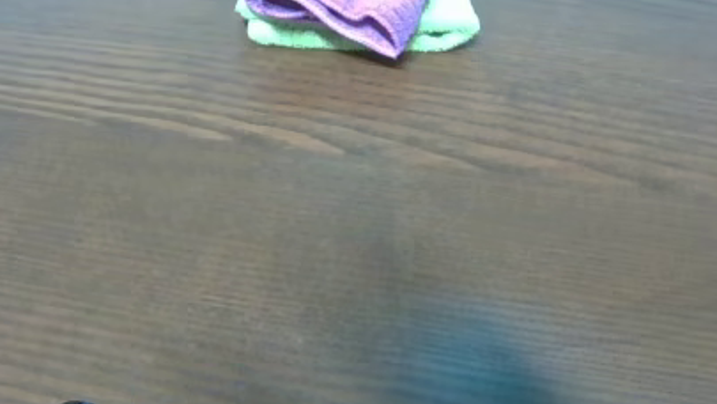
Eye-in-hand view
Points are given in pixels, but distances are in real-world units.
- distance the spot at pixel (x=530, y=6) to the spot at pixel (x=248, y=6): 21 centimetres
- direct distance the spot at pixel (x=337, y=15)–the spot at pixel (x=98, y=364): 23 centimetres
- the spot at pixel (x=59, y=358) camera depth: 22 centimetres
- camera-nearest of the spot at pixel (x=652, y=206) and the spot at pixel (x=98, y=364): The spot at pixel (x=98, y=364)
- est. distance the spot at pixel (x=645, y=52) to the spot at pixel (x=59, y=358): 39 centimetres
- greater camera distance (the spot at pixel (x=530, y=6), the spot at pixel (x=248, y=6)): The spot at pixel (x=530, y=6)
